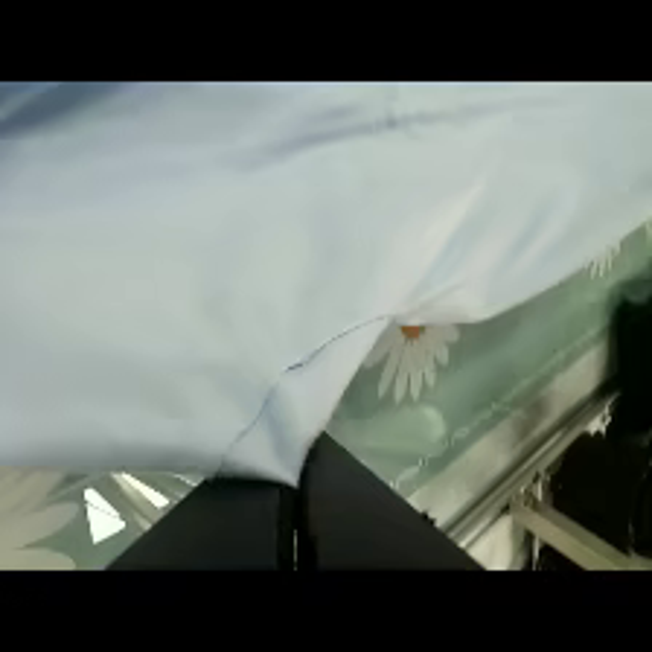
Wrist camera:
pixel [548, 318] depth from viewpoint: 62.2 cm
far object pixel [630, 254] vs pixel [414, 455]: pixel [630, 254]
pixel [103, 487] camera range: 31.0 cm
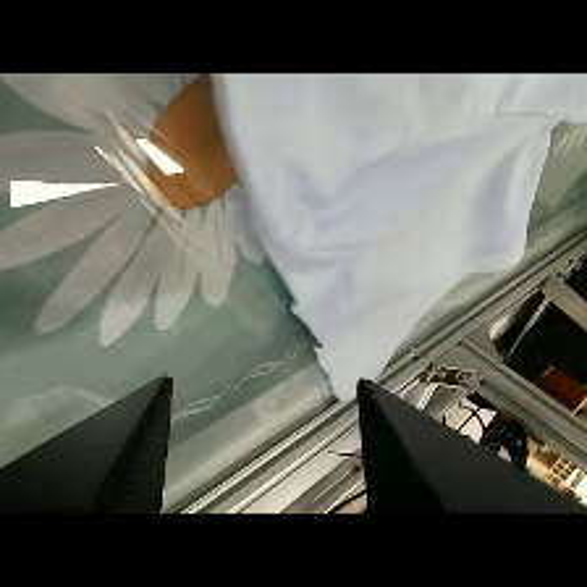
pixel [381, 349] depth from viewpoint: 34.0 cm
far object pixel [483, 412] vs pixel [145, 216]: pixel [483, 412]
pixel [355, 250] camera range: 25.2 cm
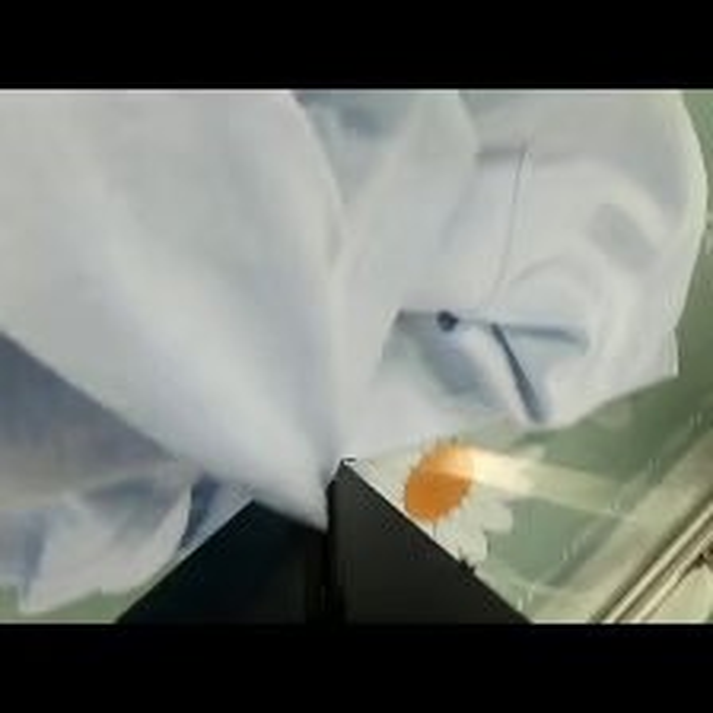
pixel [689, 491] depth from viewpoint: 45.2 cm
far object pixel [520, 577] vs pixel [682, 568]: pixel [682, 568]
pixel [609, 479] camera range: 40.3 cm
